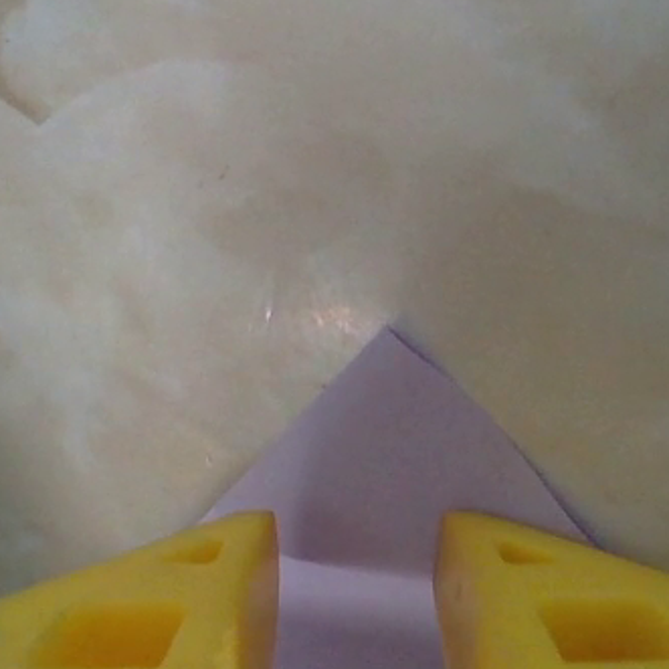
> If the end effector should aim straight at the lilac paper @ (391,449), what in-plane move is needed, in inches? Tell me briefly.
I'd say 0.1 inches right and 0.5 inches up.
